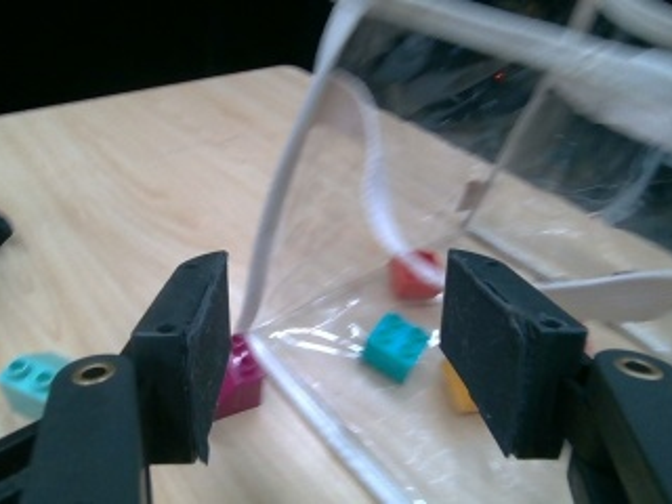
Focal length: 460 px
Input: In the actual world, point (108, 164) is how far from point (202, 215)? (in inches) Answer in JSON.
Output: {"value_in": 4.6}
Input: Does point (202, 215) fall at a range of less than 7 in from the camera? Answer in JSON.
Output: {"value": false}
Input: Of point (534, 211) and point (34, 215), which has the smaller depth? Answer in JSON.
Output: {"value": "point (34, 215)"}
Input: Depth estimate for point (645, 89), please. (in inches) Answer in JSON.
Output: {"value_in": 5.6}
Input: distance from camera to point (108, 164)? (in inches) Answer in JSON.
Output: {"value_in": 16.2}
